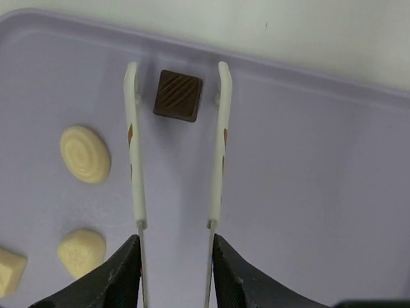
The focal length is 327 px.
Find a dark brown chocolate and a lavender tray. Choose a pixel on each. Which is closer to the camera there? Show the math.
Dark brown chocolate: pixel (179, 96), depth ≈ 19.2 cm
Lavender tray: pixel (315, 181), depth ≈ 21.2 cm
Depths: 19.2 < 21.2
Answer: dark brown chocolate
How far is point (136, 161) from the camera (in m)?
0.21
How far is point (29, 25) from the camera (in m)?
0.20
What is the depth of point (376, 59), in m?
0.20
